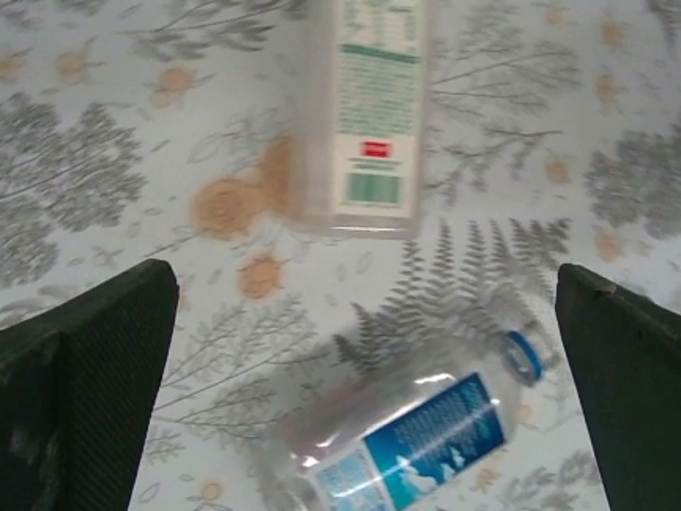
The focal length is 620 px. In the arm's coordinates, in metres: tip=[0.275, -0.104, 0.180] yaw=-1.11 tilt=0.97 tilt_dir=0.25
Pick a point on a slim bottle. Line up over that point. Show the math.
Slim bottle: at (372, 85)
Going straight down, the gripper lands at: (265, 256)
Offset right in the image ≈ 0.037 m
Offset up in the image ≈ 0.074 m
Image right, in the arm's axes = (cos(yaw), sin(yaw)) = (cos(-1.11), sin(-1.11)) = (0.445, -0.896)
Image up, in the arm's axes = (-sin(yaw), cos(yaw)) = (0.896, 0.445)
Move = offset right · image right + offset up · image up = 0.037 · (0.445, -0.896) + 0.074 · (0.896, 0.445) = (0.083, 0.000) m
Goal = tip + move = (0.275, -0.104) + (0.083, 0.000) = (0.358, -0.104) m
Length of the move = √(0.083² + 0.000²) = 0.083 m
Lined up before the move (within 0.02 m)? 0.083 ≥ 0.02, so no
